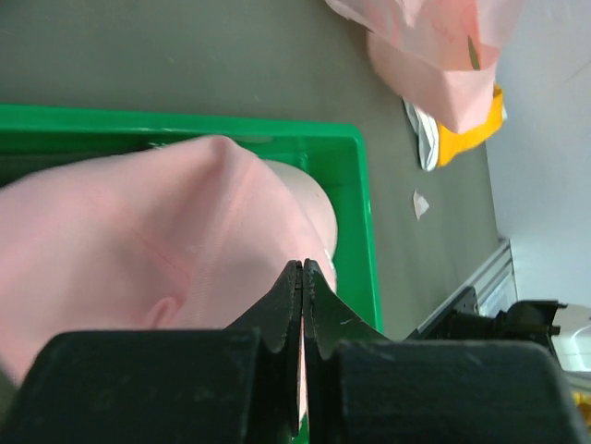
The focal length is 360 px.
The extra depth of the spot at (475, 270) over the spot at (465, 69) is 0.299 m.
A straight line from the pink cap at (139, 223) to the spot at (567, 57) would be 0.717 m long.
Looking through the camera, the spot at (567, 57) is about 0.589 m away.
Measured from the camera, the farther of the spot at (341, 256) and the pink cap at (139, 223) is the spot at (341, 256).
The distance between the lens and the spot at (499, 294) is 0.694 m.
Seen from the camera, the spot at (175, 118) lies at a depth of 0.202 m.
